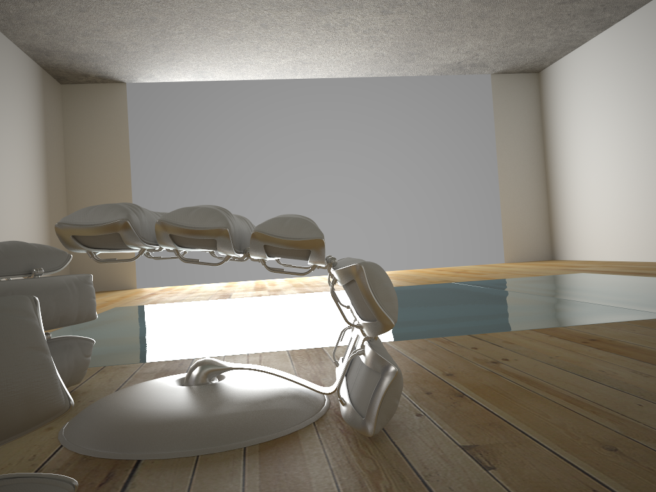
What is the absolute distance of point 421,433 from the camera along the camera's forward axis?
98 centimetres

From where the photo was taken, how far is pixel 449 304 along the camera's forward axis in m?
2.92

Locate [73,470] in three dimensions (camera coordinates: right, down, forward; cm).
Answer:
(-41, 38, 90)

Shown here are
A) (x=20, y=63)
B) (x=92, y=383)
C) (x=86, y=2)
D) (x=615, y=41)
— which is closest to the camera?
(x=92, y=383)

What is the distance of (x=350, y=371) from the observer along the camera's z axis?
1.17 metres

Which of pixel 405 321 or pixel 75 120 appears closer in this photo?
pixel 405 321

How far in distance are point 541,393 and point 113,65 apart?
19.8 ft

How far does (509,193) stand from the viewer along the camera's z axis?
24.0ft

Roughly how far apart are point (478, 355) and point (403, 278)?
3.83 meters

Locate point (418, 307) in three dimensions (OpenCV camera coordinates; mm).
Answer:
(459, 399, 2898)

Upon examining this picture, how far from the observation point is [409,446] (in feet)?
3.00

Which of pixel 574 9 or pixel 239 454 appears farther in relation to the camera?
pixel 574 9

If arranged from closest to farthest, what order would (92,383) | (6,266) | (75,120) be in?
(6,266), (92,383), (75,120)

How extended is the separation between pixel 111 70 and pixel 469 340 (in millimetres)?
5703

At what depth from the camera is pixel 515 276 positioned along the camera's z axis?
185 inches

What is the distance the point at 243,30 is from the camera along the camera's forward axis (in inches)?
213

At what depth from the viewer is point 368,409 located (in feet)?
3.08

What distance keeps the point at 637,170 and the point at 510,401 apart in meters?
5.35

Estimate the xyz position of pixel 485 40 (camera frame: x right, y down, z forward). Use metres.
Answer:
(1.69, -2.02, 6.10)

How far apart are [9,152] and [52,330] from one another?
294cm

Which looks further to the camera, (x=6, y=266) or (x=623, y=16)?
(x=623, y=16)

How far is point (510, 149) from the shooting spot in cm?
734

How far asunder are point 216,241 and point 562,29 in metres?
5.97
